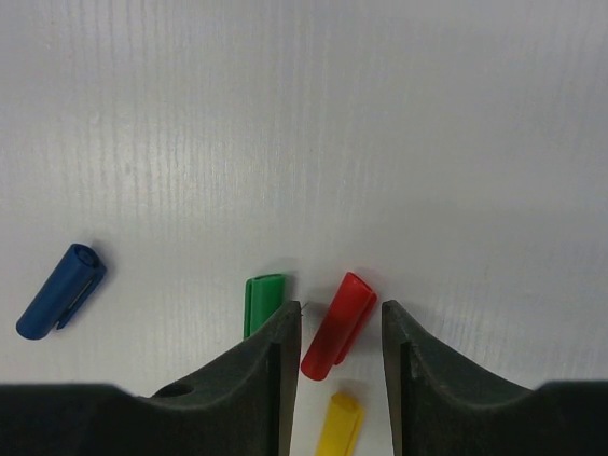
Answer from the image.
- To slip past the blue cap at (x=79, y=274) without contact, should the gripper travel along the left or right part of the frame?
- right
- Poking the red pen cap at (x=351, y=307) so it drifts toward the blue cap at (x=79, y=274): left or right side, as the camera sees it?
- right
